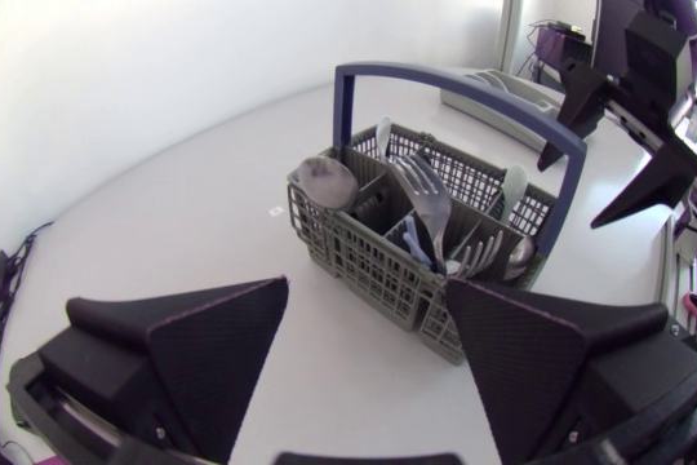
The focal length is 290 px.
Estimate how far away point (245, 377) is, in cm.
7.6
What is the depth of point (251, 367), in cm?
7.9
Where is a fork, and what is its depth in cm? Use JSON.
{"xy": [421, 182], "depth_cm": 21.3}
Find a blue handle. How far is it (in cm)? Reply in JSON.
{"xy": [458, 84], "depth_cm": 17.0}
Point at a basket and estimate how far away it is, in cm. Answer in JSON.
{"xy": [351, 238], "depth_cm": 24.3}
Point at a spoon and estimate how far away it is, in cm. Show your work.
Location: (329, 182)
Endpoints: (305, 160), (349, 204)
Size in the image = √((349 − 305)² + (204 − 160)²) = 62 px
Physical size ≈ 5.0 cm
Depth = focal length × physical size ÷ size in the image = 290 × 5.0 ÷ 62 = 23.4 cm
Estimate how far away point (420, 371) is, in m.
0.24
